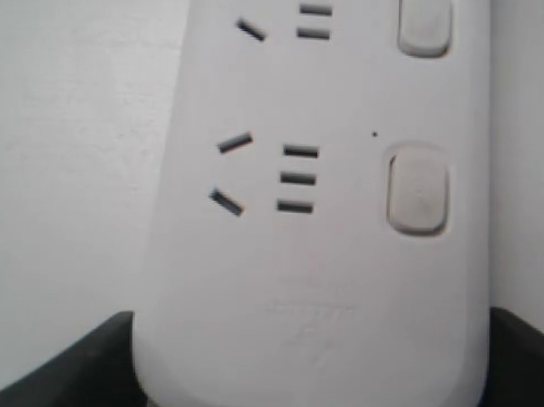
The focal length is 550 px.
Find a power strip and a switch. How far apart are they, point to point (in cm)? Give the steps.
Power strip: at (314, 298), depth ~ 10.7 cm
Switch: at (426, 2), depth ~ 12.7 cm
Offset across the image ~ 7.0 cm
Depth offset = 12.7 - 10.7 = 2.0 cm
Straight-line distance = sqrt(offset across the image**2 + depth offset**2) = sqrt(7.0**2 + 2.0**2) = 7.3 cm
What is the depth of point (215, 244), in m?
0.11
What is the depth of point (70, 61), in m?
0.16
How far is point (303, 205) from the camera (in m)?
0.11
